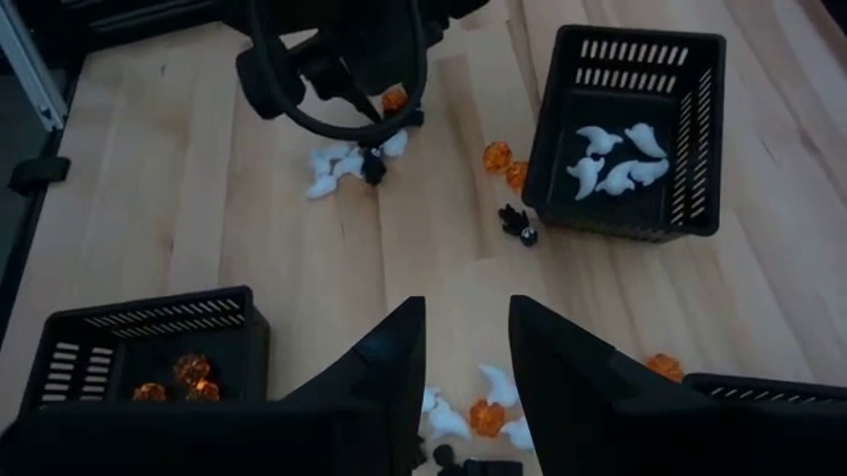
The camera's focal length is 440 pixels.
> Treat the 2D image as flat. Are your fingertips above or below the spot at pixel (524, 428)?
Above.
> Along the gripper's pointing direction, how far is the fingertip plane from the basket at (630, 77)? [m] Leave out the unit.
0.267
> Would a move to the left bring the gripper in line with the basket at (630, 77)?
No.
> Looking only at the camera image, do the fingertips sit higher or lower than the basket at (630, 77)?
Lower.
